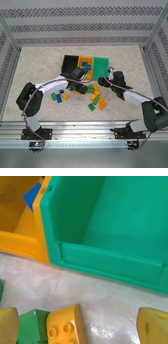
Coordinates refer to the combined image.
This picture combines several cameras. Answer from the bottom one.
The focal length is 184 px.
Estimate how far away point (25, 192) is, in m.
0.287
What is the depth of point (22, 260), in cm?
25.6
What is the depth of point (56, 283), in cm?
21.7
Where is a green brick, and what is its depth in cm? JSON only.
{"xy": [32, 327], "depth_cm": 17.2}
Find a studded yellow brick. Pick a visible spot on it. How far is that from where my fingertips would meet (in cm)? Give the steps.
Where the fingertips would meet: at (78, 316), depth ≈ 9.3 cm
Studded yellow brick: at (67, 334), depth ≈ 16.7 cm
Forward = object depth - fingertip depth = 16.7 - 9.3 = 7.4 cm
Right of the fingertips ≈ -0.9 cm
Down from the fingertips ≈ 4.4 cm
Total distance = sqrt(forward^2 + right^2 + down^2) = sqrt(7.4^2 + (-0.9)^2 + 4.4^2) = 8.7 cm
